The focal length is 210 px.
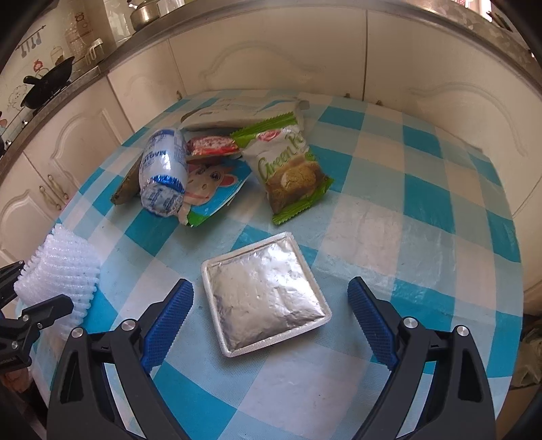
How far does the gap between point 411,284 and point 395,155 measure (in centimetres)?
14.1

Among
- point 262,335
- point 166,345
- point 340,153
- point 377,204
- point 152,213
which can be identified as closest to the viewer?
point 166,345

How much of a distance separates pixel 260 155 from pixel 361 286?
0.112m

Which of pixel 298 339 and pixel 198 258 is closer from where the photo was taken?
pixel 298 339

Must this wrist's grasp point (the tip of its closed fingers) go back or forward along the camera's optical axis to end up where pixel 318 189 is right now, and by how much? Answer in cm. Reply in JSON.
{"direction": "forward", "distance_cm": 2.4}

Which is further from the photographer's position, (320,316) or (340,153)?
(340,153)

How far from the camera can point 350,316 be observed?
10.9cm

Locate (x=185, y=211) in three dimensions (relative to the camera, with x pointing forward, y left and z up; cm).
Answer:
(15.4, 6.8, 1.0)

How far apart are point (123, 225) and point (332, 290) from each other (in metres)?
0.197

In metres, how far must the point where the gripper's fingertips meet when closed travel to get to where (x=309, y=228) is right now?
0.046

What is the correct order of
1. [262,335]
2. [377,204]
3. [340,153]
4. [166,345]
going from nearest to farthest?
[166,345]
[262,335]
[377,204]
[340,153]

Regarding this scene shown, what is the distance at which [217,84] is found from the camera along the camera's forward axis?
357 mm

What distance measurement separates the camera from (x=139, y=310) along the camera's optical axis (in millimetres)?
120

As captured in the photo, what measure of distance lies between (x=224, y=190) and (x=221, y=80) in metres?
0.334

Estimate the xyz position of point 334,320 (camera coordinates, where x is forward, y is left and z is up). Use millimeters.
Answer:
(109, -36, -56)

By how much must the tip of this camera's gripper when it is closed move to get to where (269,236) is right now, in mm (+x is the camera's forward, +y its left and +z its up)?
(17, 3, 28)

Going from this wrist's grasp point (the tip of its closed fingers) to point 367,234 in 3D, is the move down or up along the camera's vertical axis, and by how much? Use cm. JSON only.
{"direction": "up", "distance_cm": 2.9}

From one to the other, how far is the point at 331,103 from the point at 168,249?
0.285 metres

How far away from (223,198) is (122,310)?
4.76 inches

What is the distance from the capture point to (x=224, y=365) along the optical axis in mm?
99

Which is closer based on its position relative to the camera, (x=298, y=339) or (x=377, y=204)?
(x=298, y=339)

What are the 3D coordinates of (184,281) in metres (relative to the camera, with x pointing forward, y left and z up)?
(0.105, 0.049, -0.031)

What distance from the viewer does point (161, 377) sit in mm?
92

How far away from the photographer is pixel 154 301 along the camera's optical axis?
0.408 feet

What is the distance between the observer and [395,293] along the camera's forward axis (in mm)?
111

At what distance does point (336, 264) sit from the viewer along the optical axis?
0.423ft

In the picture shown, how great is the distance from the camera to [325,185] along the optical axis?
0.153 meters
